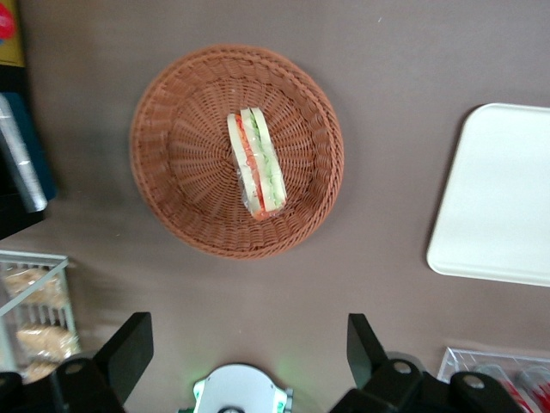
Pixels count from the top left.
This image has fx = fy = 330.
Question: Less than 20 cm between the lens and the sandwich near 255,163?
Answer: no

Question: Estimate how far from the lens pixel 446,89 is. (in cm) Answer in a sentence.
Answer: The depth of pixel 446,89 is 44.7 cm.

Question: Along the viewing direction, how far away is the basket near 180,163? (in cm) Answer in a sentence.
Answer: Measured from the camera, the basket near 180,163 is 50.3 cm away.

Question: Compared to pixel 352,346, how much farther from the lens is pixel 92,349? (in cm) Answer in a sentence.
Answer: Along the optical axis, pixel 92,349 lies beyond pixel 352,346 by 53.5 cm.

